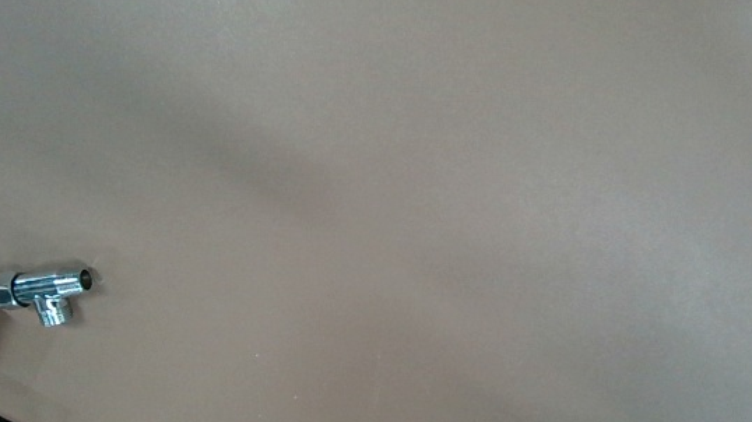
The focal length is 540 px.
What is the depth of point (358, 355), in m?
0.393
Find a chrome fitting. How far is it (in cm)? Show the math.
Position in the image: (48, 292)
Opposite edges: (41, 272), (44, 326)
Span in the image = sqrt((44 - 41)**2 + (326 - 272)**2) = 54 px
Real span ~ 3.8 cm
Distance = focal length * real span / span in the image = 540 * 3.8 / 54 = 38.0 cm
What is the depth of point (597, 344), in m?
0.393
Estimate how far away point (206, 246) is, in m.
0.374
